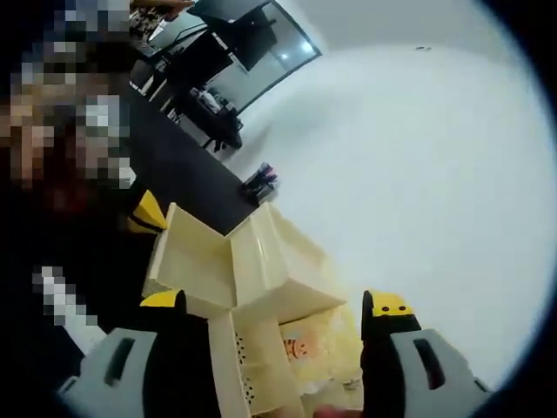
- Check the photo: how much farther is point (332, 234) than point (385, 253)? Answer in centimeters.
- Roughly 11.7 centimetres farther from the camera.
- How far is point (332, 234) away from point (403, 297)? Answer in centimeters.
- Approximately 23.5 centimetres.
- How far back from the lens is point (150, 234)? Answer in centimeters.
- 22.3 centimetres, roughly.
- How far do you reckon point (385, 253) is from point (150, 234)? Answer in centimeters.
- approx 42.5 centimetres
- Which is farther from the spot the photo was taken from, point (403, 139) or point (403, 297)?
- The more distant is point (403, 139).
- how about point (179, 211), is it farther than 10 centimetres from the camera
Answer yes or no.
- Yes
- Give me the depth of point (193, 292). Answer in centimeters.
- I'd estimate 17.3 centimetres.
